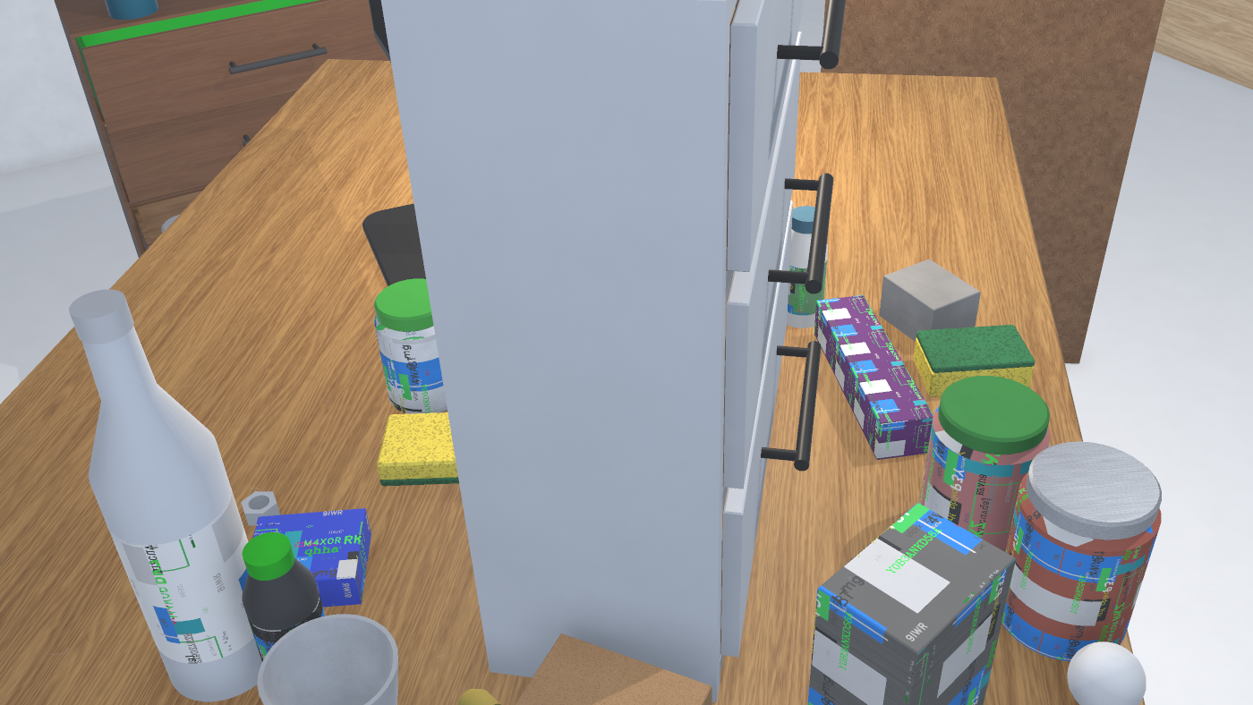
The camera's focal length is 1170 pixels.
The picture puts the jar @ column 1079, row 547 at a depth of 73.5 centimeters.
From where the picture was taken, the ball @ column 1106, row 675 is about 73.8 centimeters away.
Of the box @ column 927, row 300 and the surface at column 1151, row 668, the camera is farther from the surface at column 1151, row 668.
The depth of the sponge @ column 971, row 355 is 103.2 centimeters.
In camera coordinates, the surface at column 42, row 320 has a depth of 248.6 centimeters.
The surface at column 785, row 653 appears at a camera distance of 81.5 centimeters.
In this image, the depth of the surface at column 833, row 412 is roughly 102.7 centimeters.
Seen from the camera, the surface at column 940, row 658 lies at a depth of 65.4 centimeters.
